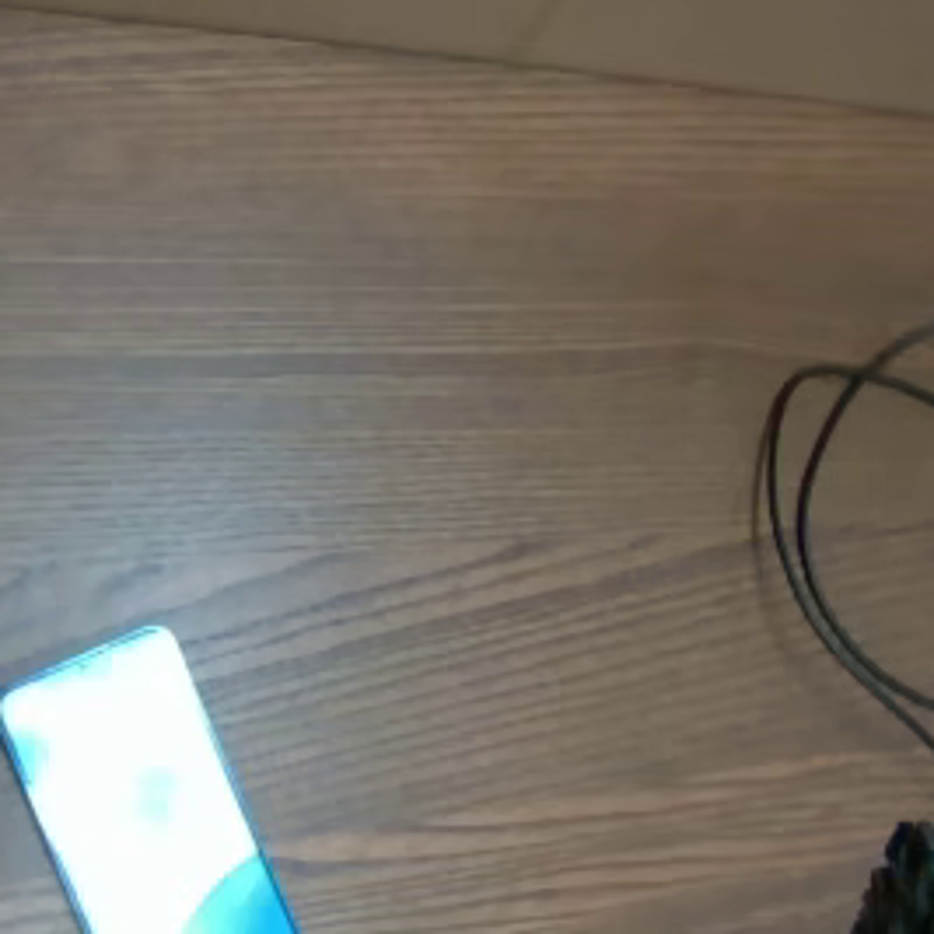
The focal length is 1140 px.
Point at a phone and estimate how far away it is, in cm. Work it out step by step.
Location: (106, 725)
Edges: (67, 885), (244, 810)
Apparent size = sqrt((244 - 67)^2 + (885 - 810)^2) = 192 px
True size: about 7.4 cm
Depth = focal length * true size / apparent size = 1140 * 7.4 / 192 = 43.9 cm
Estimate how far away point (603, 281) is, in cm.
59.6
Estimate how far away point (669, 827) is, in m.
0.541
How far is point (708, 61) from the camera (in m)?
0.625
